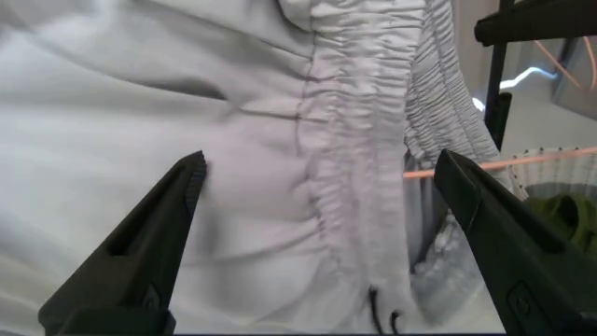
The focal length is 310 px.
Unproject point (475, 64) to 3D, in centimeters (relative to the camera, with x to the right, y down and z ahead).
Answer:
(85.0, -50.6, 141.1)

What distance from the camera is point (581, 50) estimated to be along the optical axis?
1.293 meters

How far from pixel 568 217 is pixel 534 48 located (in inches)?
51.25

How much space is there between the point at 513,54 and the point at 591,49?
297mm

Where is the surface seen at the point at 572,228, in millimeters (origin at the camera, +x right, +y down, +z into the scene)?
(572, 117, 616)

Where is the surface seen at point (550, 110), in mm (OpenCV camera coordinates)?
(1236, -296, 1441)

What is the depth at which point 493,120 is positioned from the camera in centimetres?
64.5

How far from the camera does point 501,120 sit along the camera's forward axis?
632mm

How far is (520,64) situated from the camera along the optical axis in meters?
1.573

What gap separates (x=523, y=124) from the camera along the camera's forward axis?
143.9cm

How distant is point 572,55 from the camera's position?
132.7cm

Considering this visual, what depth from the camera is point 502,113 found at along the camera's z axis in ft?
2.041

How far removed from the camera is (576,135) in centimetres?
132.3

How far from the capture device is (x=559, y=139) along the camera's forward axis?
1336 mm
